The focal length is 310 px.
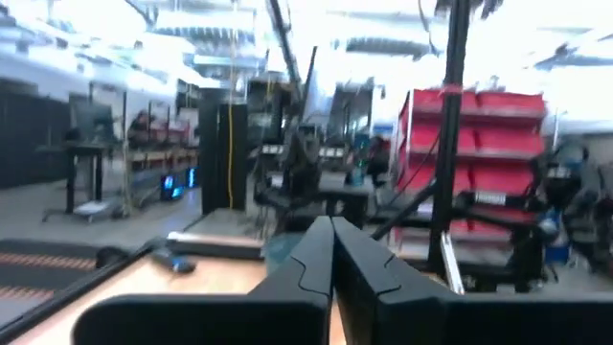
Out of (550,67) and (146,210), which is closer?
(550,67)

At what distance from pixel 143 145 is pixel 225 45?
6.937 feet

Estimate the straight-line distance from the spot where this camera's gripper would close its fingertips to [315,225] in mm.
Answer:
16

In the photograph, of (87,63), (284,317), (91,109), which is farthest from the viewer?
(87,63)

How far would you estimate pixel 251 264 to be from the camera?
76.7 cm

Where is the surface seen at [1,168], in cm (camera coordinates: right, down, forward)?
(-381.2, -9.4, 380.7)

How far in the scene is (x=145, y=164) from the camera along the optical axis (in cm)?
497.2

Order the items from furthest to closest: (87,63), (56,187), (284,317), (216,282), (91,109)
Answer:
(56,187) > (87,63) > (91,109) > (216,282) > (284,317)

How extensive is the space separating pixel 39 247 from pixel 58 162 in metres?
1.73

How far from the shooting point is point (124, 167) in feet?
15.30

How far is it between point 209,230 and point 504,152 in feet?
10.28

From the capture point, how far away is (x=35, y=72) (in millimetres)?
4087

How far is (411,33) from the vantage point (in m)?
4.51

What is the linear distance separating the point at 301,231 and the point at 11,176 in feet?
16.05

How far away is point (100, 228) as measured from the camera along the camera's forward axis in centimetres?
381.4

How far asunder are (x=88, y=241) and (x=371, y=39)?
4.49m

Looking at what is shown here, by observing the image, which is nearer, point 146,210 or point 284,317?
point 284,317

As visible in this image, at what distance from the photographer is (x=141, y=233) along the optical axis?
145.48 inches

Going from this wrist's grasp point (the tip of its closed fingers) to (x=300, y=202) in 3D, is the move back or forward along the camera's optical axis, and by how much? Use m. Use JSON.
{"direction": "forward", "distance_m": 0.658}

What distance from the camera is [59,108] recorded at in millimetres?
4303

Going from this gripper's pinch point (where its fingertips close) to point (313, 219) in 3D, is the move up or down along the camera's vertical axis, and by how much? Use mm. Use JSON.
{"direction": "down", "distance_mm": 90}

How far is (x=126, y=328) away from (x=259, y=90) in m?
5.32

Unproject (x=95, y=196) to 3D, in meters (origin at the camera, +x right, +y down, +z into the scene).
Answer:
(-3.084, 0.305, 4.430)

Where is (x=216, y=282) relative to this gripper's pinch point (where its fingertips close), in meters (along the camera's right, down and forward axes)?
(-0.207, 0.208, 0.549)

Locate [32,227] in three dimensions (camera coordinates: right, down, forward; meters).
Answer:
(-3.328, 0.622, 3.684)

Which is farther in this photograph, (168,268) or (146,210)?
(146,210)

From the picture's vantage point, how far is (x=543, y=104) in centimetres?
279.2
